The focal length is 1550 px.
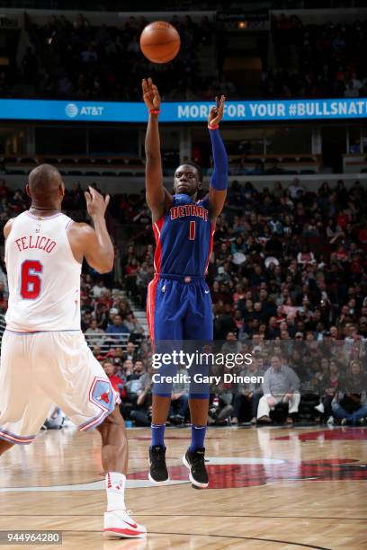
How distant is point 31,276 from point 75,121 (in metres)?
38.7

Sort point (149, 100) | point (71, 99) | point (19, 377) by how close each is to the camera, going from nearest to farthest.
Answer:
point (19, 377), point (149, 100), point (71, 99)

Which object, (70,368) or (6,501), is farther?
(6,501)

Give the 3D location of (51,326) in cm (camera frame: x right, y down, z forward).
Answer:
(-77, 30, 898)

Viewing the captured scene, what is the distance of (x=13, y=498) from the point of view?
12525mm

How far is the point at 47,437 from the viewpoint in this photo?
24.2 meters

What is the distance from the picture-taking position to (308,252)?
1499 inches

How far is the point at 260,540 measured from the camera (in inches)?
352

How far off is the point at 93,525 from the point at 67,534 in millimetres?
641

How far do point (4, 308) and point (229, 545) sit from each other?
23.0m

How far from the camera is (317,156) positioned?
163 feet

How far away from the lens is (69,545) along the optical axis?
8.73m

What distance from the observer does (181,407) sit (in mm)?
26788

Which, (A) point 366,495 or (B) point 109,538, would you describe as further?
(A) point 366,495

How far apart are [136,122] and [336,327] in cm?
1925

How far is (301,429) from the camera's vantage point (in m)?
25.6

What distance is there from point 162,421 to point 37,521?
67.0 inches

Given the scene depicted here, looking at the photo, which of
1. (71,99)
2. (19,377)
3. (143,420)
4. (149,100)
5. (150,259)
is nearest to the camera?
(19,377)

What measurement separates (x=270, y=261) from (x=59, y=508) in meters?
26.0

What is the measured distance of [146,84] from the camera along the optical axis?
444 inches

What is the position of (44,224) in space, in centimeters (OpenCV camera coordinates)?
(-83, -30, 922)

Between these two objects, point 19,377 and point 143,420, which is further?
point 143,420

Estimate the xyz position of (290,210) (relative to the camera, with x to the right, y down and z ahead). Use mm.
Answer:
(2987, -1787, 42962)
